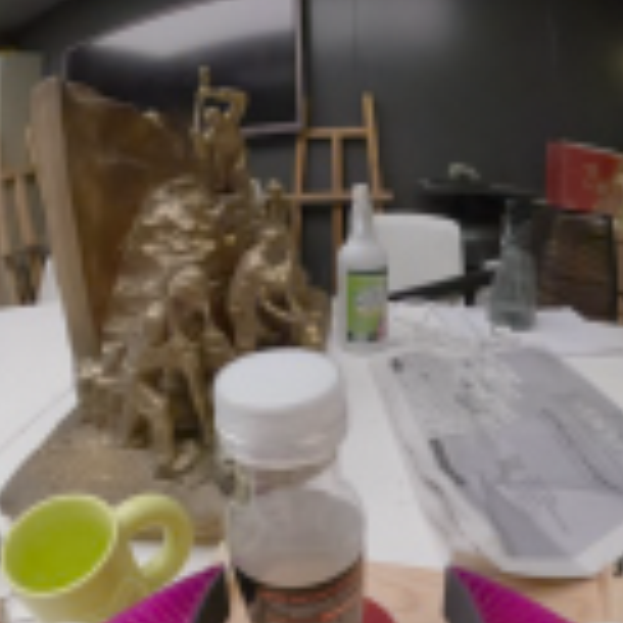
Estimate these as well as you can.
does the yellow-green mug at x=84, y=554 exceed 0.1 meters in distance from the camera Yes.
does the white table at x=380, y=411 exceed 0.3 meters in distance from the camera Yes.
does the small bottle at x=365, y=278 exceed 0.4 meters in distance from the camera Yes.
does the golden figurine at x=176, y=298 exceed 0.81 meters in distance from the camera No.
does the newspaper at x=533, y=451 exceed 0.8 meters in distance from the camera No.
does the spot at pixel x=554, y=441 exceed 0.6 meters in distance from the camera No.
